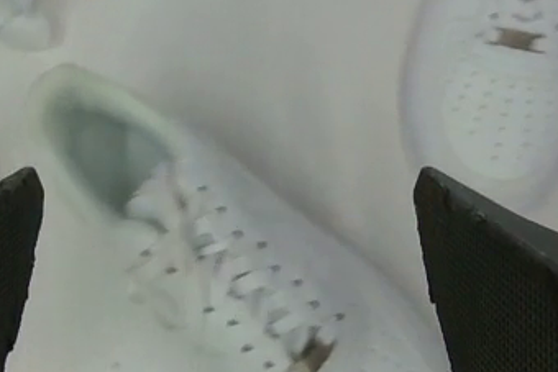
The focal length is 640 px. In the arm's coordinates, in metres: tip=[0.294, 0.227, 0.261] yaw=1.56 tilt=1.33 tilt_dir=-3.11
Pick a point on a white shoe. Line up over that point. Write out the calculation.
White shoe: at (496, 51)
Going straight down, the gripper lands at: (289, 301)
Offset right in the image: about 0.120 m
Offset up in the image: about 0.128 m
Image right, in the arm's axes = (cos(yaw), sin(yaw)) = (cos(1.56), sin(1.56)) = (0.011, 1.000)
Image up, in the arm's axes = (-sin(yaw), cos(yaw)) = (-1.000, 0.011)
Move = offset right * image right + offset up * image up = 0.120 * (0.011, 1.000) + 0.128 * (-1.000, 0.011) = (-0.127, 0.121) m
Goal = tip + move = (0.294, 0.227) + (-0.127, 0.121) = (0.167, 0.348) m
Distance to move = sqrt((-0.127)^2 + 0.121^2) = 0.175 m
Lined up to begin with (within 0.02 m)? 0.175 >= 0.02, so no
